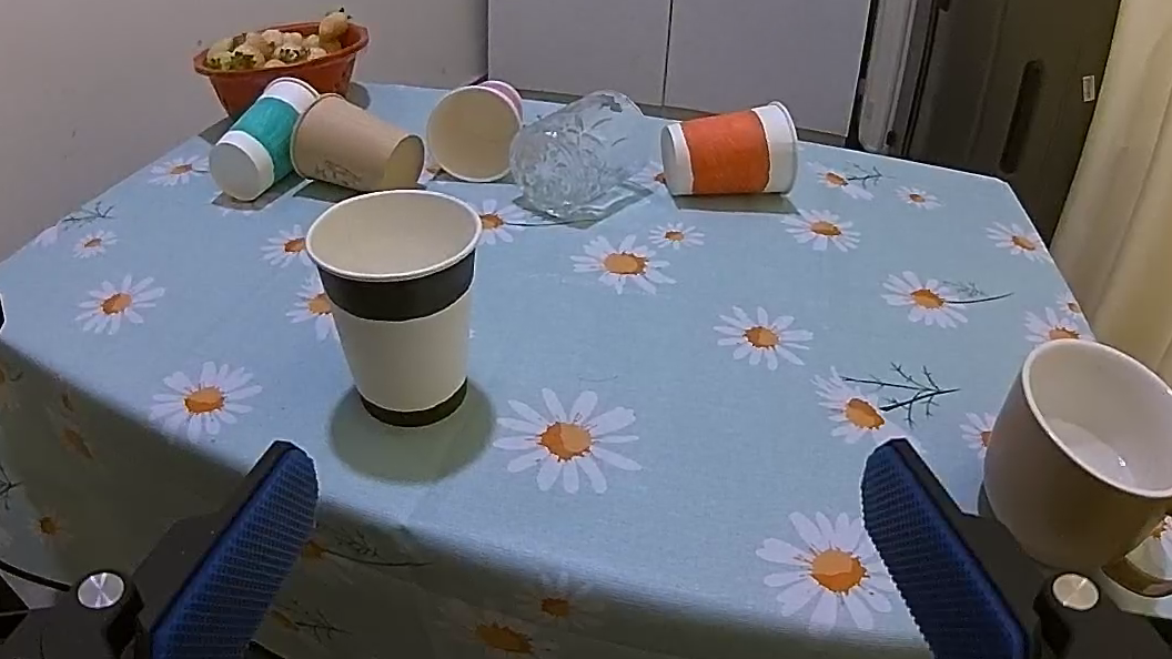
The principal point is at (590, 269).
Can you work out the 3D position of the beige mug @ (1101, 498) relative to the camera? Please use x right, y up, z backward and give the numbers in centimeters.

19.3, -8.8, -19.0

